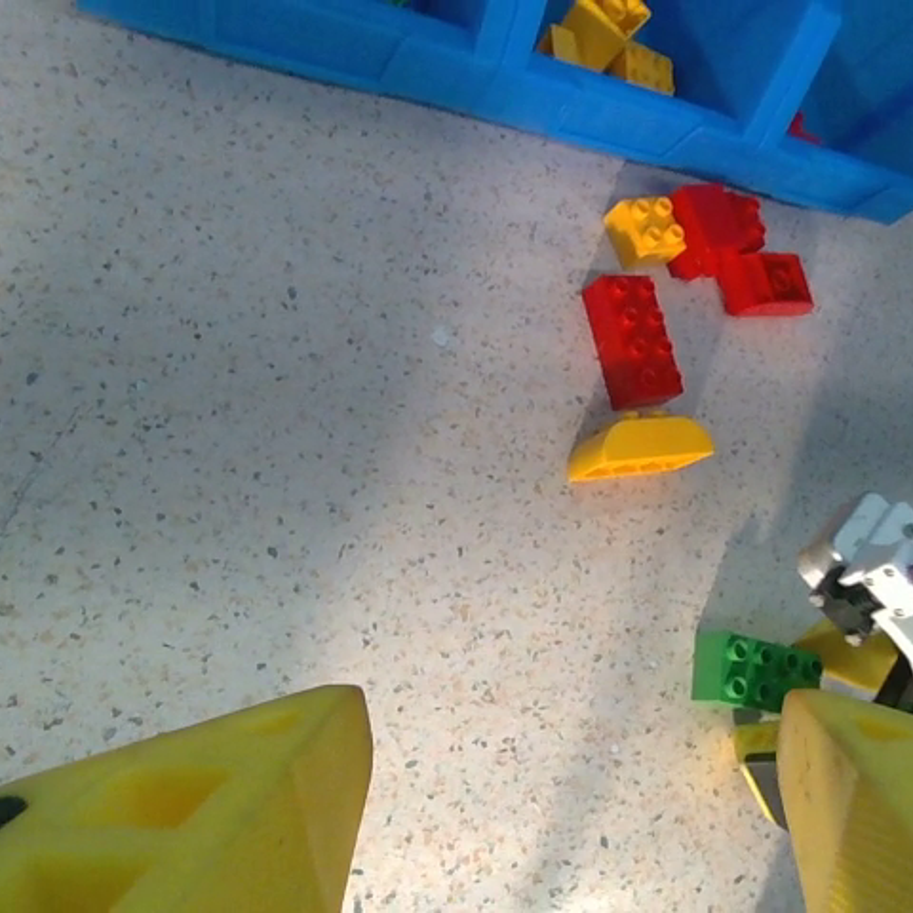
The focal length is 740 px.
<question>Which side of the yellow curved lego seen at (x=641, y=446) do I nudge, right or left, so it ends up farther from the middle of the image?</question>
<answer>left</answer>
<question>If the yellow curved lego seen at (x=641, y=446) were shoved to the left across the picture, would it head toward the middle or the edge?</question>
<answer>the middle</answer>
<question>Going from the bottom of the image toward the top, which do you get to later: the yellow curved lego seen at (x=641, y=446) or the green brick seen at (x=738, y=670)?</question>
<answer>the yellow curved lego</answer>
